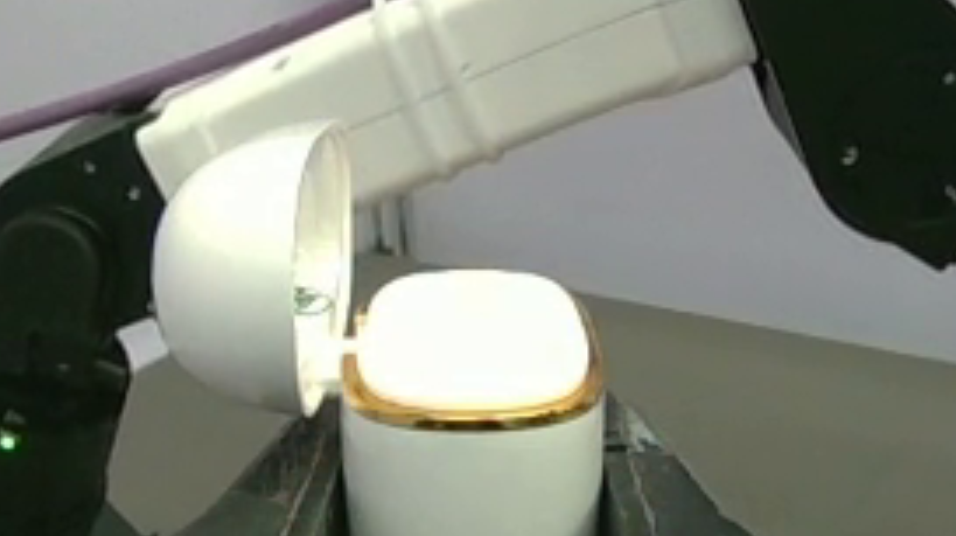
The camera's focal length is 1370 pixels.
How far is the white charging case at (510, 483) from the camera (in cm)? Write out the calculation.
True size ≈ 2.3 cm
Opposite edges: (348, 483), (600, 483)
Apparent size = 600 - 348 = 252 px
Depth = focal length · true size / apparent size = 1370 · 2.3 / 252 = 12.5 cm
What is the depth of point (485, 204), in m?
1.098
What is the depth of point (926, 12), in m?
0.368
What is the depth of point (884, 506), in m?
0.698
